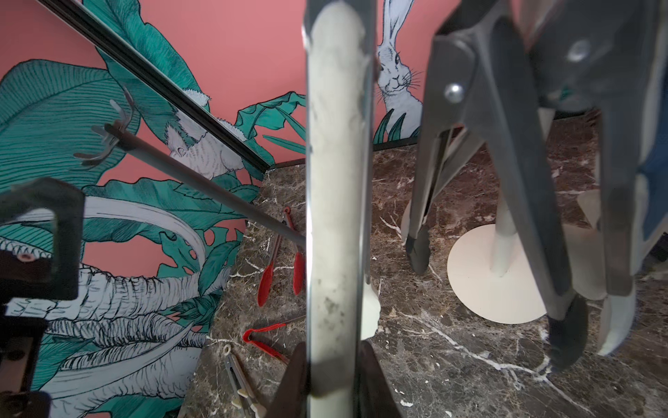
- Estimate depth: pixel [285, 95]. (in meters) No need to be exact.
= 0.56
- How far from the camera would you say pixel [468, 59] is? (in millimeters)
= 62
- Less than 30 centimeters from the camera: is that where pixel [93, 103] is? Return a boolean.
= false
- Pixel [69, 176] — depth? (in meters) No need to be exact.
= 0.47
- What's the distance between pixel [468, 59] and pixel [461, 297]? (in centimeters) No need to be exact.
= 38
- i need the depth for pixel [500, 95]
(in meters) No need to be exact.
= 0.07
